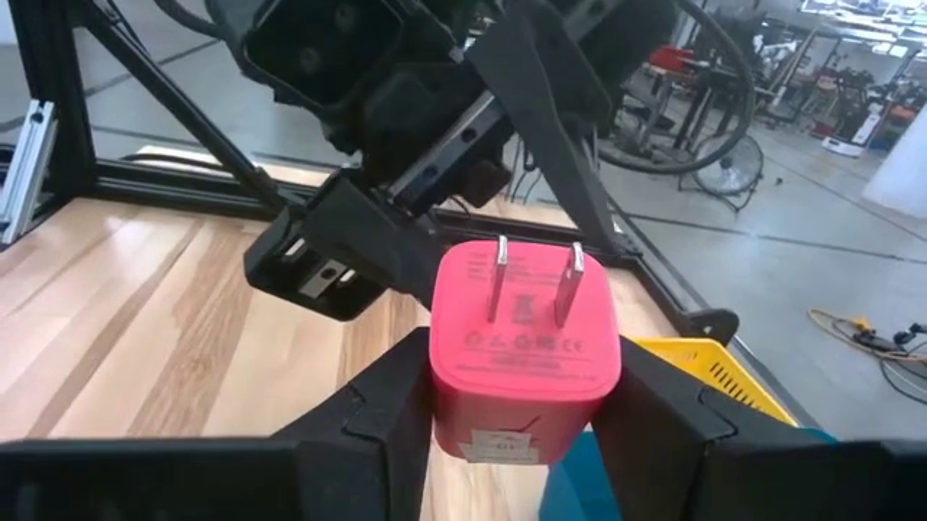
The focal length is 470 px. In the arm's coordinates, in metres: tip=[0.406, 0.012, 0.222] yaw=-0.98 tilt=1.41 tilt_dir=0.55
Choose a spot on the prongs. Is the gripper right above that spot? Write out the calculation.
Prongs: at (565, 291)
Going straight down, the gripper lands at: (510, 345)
Gap right in the image ≈ 0.001 m
Gap up in the image ≈ -0.013 m (measured in the arm's xy plane; from this camera angle, the point appears above the landing spot)
Image right, in the arm's axes = (cos(yaw), sin(yaw)) = (cos(-0.98), sin(-0.98)) = (0.557, -0.830)
Image up, in the arm's axes = (-sin(yaw), cos(yaw)) = (0.830, 0.557)
Move = gap right × image right + gap up × image up = 0.001 × (0.557, -0.830) + (-0.013) × (0.830, 0.557) = (-0.010, -0.008) m
Goal = tip + move = (0.406, 0.012) + (-0.010, -0.008) = (0.396, 0.004) m
Distance to move = √((-0.010)² + (-0.008)²) = 0.013 m
Lined up (within 0.02 m)? 0.013 < 0.02, so yes
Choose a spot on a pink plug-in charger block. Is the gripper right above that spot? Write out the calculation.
Pink plug-in charger block: at (525, 345)
Going straight down, the gripper lands at: (510, 345)
Gap right in the image ≈ -0.004 m
Gap up in the image ≈ -0.019 m
Image right, in the arm's axes = (cos(yaw), sin(yaw)) = (cos(-0.98), sin(-0.98)) = (0.557, -0.830)
Image up, in the arm's axes = (-sin(yaw), cos(yaw)) = (0.830, 0.557)
Move = gap right × image right + gap up × image up = -0.004 × (0.557, -0.830) + (-0.019) × (0.830, 0.557) = (-0.018, -0.007) m
Goal = tip + move = (0.406, 0.012) + (-0.018, -0.007) = (0.388, 0.005) m
Distance to move = √((-0.018)² + (-0.007)²) = 0.019 m
Lined up (within 0.02 m)? 0.019 < 0.02, so yes
